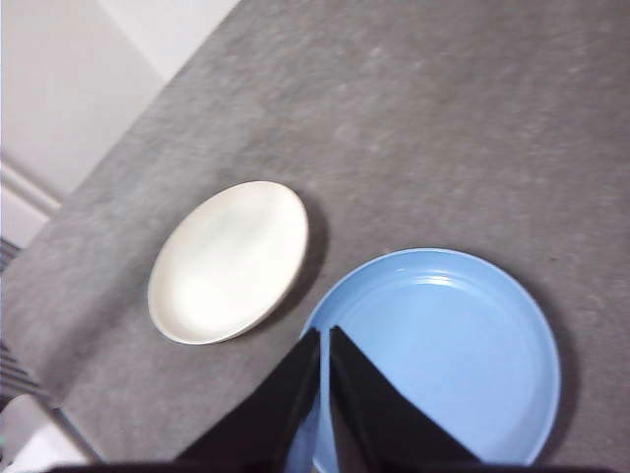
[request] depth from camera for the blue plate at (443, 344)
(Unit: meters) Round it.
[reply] Roughly 0.35 m.
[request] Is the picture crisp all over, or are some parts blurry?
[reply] The dark gripper at the bottom edge looks blurry, while the middle of the scene is fairly clear.
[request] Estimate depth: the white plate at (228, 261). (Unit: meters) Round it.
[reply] Roughly 0.51 m.
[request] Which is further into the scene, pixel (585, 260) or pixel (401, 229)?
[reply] Pixel (401, 229).
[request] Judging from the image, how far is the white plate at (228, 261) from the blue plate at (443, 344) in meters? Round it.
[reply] Roughly 0.26 m.
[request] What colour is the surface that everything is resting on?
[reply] Greyish brown
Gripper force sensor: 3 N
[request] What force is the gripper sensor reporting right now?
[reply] 3 N
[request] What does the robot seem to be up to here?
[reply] It seems to be handling or about to handle dishes, though the exact task isn't clear.
